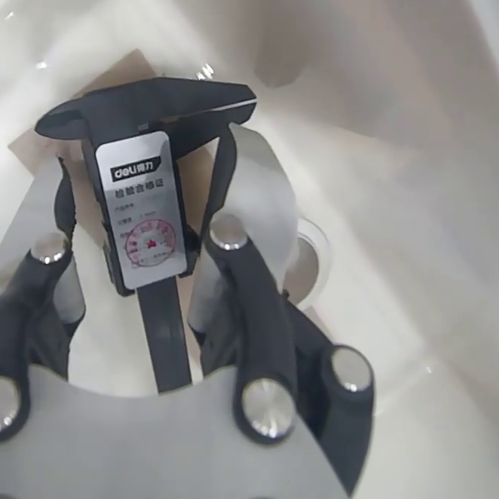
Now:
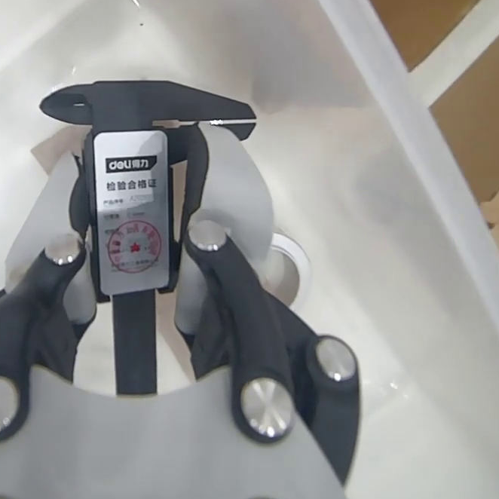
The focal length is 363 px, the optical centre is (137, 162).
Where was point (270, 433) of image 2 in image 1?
on the gripper
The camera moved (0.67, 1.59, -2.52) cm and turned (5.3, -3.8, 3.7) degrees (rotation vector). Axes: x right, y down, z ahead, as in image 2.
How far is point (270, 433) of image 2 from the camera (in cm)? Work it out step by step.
Same point in image 1: it moves with the camera, so can't triangulate
Depth by eye ≈ 5.2 cm
